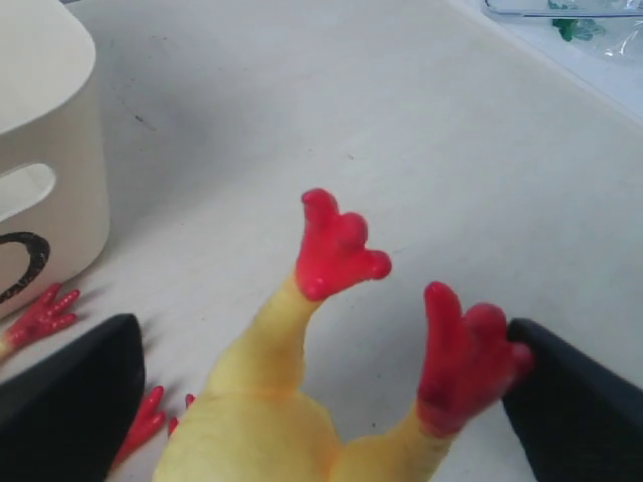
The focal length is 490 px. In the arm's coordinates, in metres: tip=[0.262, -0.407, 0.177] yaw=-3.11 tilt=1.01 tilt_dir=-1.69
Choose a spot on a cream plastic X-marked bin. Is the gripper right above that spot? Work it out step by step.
Cream plastic X-marked bin: pixel (54, 211)
Where the gripper would land: (277, 420)
Gap right in the picture ≈ -0.113 m
Gap up in the picture ≈ 0.110 m
Picture right, in the arm's axes = (cos(yaw), sin(yaw)) = (cos(-3.11), sin(-3.11)) = (-1.000, -0.032)
Picture up, in the arm's axes = (-sin(yaw), cos(yaw)) = (0.032, -1.000)
Move = gap right × picture right + gap up × picture up = -0.113 × (-1.000, -0.032) + 0.110 × (0.032, -1.000) = (0.117, -0.106) m
New position = tip + move = (0.262, -0.407) + (0.117, -0.106) = (0.379, -0.513) m
Length of the move = √(0.117² + (-0.106)²) = 0.158 m
Lined up (within 0.02 m)? 0.158 ≥ 0.02, so no
